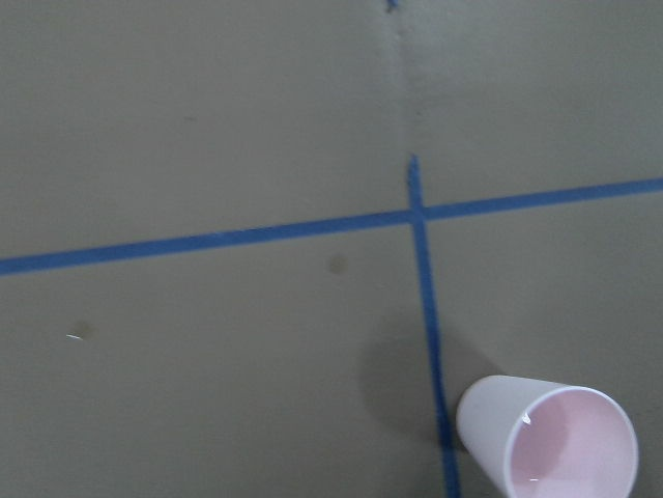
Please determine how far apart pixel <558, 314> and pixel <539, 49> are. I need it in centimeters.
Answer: Approx. 19.7 cm.
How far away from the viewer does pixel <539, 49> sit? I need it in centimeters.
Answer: Approx. 35.8 cm.
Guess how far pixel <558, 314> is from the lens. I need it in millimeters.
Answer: Approx. 349 mm.
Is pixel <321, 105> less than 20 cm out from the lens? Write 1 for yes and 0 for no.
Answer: 0
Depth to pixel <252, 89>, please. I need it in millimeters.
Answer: Approx. 319 mm.
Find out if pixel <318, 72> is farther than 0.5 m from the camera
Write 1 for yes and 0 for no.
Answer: 0
